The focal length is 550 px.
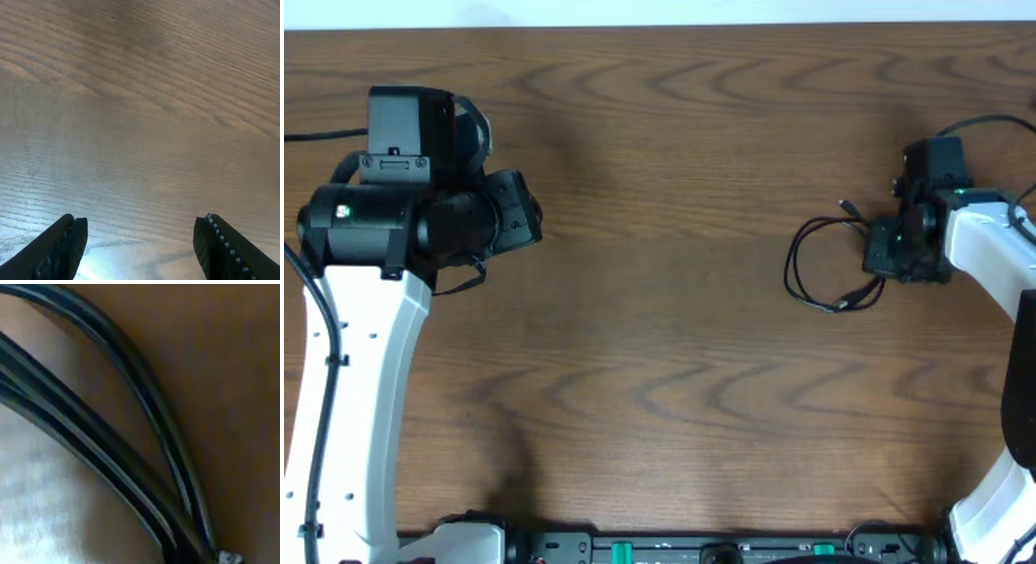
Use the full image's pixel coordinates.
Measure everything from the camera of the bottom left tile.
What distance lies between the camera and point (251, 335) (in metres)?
0.08

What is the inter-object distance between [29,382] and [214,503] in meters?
0.04

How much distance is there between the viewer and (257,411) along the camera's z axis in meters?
0.09

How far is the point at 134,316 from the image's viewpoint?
8.7 cm

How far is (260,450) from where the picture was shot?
0.293 feet

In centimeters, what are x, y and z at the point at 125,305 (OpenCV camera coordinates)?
(-0.2, -1.9, 8.7)

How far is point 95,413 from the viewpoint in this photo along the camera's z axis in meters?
0.09

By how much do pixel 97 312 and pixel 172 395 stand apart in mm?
18

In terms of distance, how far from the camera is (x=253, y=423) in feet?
0.29

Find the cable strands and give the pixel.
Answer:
(4, 328)

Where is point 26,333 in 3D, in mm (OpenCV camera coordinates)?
(-18, -15, 90)

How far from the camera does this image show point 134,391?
8.8 cm

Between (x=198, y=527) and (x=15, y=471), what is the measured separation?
3.3 centimetres

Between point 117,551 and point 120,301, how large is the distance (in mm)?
44

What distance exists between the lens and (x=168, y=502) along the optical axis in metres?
0.09
